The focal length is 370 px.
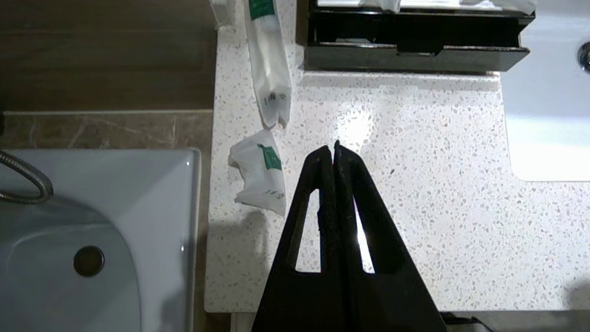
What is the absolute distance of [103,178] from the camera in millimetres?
623

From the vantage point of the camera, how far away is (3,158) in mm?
514

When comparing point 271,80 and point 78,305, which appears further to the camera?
point 78,305

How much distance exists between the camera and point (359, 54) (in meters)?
0.364

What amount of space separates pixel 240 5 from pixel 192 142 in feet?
0.982

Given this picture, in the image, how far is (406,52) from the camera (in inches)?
14.31

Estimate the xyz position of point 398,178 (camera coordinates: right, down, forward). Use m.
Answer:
(0.108, 0.013, 0.379)

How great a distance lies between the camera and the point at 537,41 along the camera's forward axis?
569mm

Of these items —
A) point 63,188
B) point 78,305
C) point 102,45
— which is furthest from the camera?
point 78,305

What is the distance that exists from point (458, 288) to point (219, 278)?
23.6 cm

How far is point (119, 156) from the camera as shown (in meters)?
0.632

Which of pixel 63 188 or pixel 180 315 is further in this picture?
pixel 63 188

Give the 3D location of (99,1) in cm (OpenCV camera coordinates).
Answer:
(-19.4, -16.4, 37.2)

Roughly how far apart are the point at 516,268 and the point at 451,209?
3.34 inches

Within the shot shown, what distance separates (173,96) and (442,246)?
468 mm

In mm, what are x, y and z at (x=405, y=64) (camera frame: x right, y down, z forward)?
(115, -106, 382)

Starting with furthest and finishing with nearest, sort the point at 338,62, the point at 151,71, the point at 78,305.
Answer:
the point at 78,305
the point at 151,71
the point at 338,62

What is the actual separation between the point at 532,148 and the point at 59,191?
750 millimetres

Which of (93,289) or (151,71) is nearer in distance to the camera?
(151,71)

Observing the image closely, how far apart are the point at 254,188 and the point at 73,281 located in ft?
2.986

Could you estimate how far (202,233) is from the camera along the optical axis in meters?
0.609

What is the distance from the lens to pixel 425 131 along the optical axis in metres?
0.390

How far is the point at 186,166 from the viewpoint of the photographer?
62.4cm
